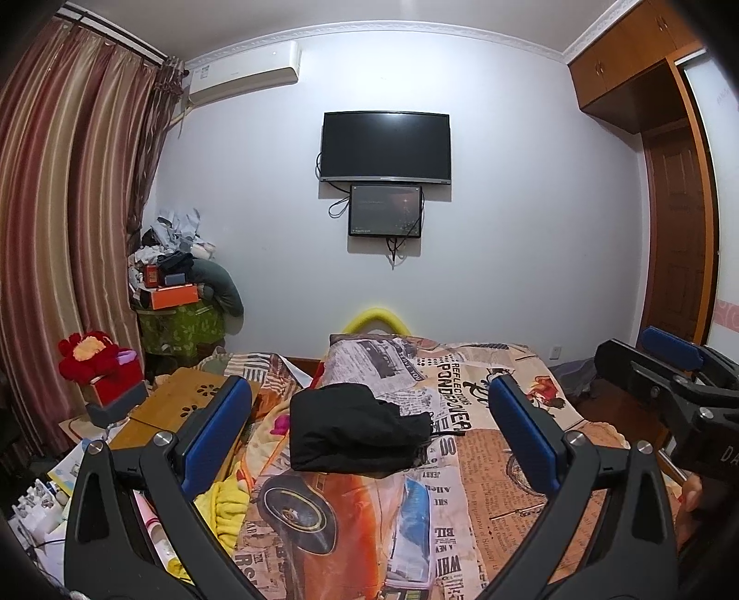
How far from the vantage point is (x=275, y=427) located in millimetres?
615

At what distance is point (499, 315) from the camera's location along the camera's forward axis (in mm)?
1629

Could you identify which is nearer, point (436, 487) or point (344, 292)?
point (436, 487)

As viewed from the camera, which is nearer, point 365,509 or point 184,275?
point 365,509

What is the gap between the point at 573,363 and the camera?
1477 mm

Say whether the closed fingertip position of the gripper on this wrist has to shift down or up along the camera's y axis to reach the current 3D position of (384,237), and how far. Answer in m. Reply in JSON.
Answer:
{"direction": "up", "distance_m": 0.372}

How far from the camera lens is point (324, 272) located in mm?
1644

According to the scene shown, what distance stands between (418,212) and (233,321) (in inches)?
53.80

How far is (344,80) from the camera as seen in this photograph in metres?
1.391

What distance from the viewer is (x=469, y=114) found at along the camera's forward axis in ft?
4.544

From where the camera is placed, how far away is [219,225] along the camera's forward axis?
162.3 cm

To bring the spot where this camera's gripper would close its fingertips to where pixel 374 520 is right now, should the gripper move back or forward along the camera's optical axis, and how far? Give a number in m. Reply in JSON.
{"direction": "forward", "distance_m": 0.196}

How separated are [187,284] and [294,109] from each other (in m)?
1.230

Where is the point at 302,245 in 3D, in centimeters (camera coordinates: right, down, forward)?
(-40.1, -30.5, 161.9)

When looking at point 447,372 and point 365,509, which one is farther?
point 447,372

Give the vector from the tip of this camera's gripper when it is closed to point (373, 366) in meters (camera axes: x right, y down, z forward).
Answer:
(0.009, 0.163, 0.660)

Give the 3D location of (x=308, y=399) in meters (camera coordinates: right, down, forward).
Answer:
(-0.135, 0.221, 0.574)

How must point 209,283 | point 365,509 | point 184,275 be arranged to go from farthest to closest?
point 209,283 → point 184,275 → point 365,509

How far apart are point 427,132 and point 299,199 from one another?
838mm

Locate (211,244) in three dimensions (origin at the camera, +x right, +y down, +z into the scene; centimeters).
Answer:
(-105.5, -35.2, 164.5)

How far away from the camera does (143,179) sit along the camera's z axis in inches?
54.77

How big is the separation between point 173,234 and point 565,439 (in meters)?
2.020

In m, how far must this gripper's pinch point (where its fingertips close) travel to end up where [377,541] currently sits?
0.337

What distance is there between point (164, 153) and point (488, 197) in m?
2.339

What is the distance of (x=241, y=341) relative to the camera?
177.0 cm

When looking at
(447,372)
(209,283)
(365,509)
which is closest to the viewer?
(365,509)

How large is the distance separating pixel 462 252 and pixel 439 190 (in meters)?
0.383
